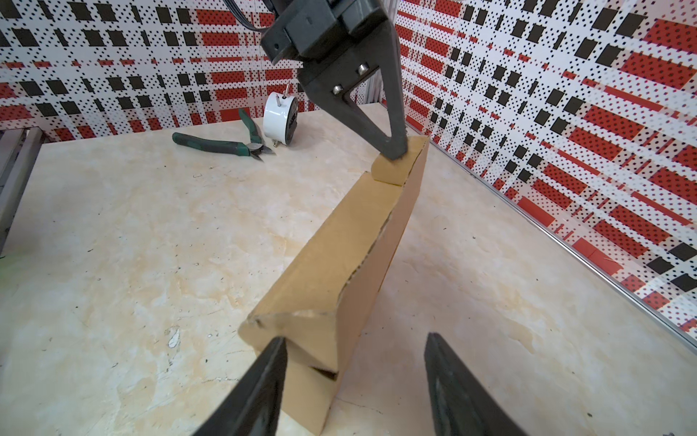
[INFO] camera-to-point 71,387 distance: 212 mm.
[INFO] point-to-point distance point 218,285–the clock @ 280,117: 289 mm.
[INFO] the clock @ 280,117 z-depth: 444 mm.
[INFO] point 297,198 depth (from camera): 405 mm.
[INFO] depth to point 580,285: 363 mm.
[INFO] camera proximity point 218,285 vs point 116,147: Point 218,285.
